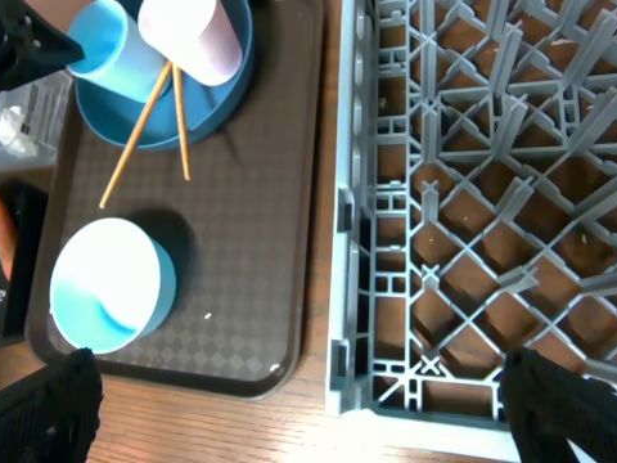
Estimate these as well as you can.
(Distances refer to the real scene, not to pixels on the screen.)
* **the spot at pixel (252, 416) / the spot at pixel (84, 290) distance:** 0.21 meters.
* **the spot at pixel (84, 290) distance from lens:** 0.40 meters.
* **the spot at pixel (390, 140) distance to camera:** 0.36 meters.
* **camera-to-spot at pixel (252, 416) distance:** 0.36 meters.
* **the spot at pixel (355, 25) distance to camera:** 0.30 meters.
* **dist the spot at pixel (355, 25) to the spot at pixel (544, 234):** 0.21 meters.
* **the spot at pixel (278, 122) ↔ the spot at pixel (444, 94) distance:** 0.15 meters.
